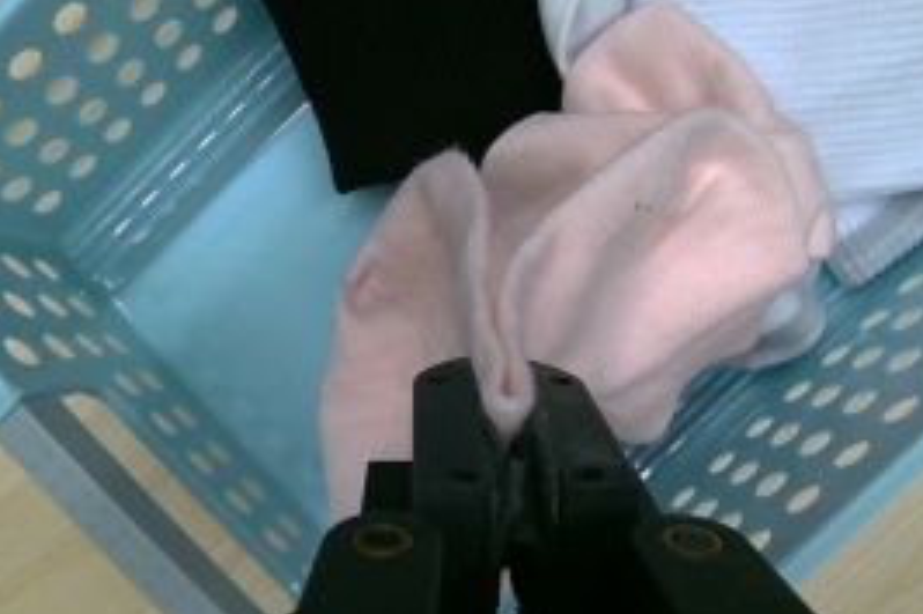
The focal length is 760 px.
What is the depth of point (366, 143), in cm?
21.8
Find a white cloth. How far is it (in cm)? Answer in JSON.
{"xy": [886, 74], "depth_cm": 20.3}
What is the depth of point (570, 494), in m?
0.079
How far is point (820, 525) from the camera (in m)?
0.162
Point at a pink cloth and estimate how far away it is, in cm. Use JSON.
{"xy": [626, 265], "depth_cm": 14.3}
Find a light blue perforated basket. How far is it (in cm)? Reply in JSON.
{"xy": [126, 282], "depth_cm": 24.4}
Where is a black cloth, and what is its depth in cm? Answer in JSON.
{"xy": [418, 64], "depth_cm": 21.1}
